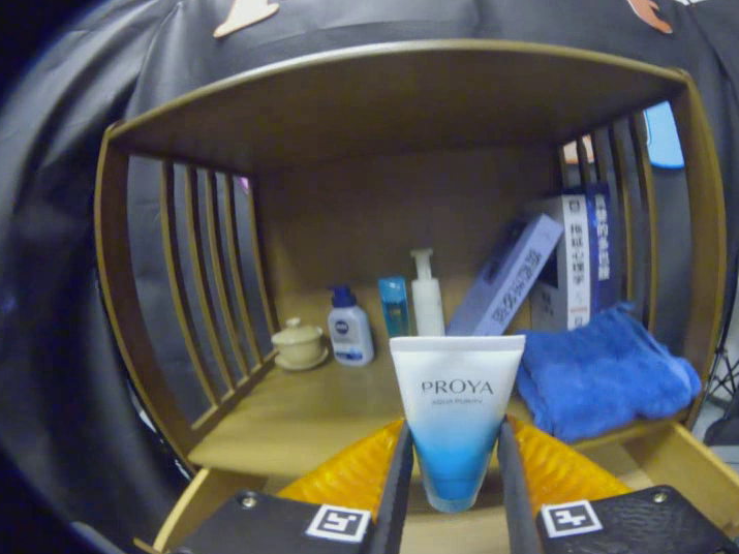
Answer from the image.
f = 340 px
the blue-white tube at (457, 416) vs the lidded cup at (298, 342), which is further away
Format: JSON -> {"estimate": "lidded cup"}
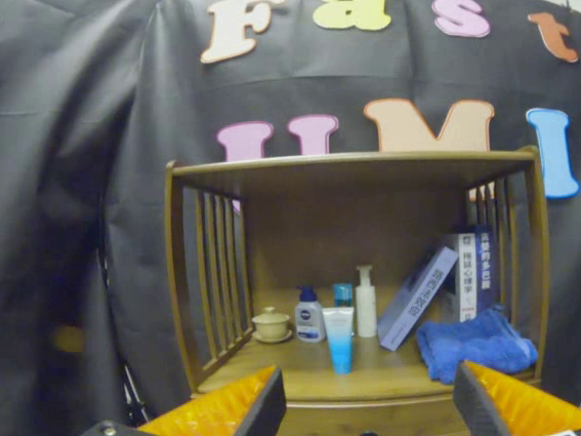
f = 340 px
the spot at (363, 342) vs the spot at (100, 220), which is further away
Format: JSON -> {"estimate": "spot at (100, 220)"}
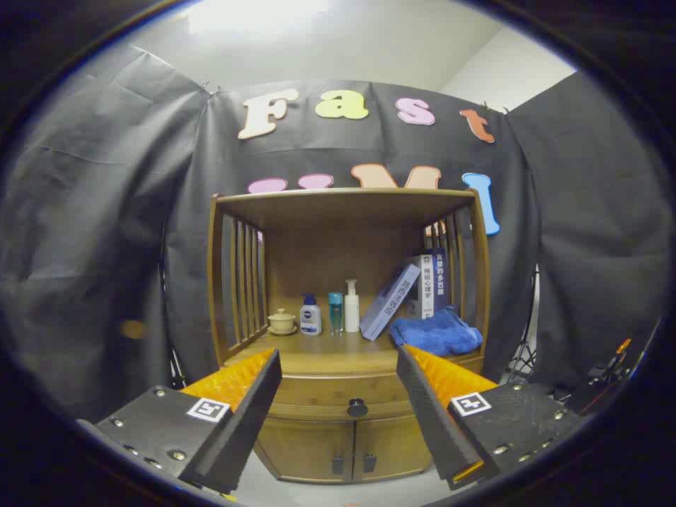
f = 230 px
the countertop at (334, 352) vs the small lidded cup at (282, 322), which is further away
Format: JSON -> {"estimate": "small lidded cup"}
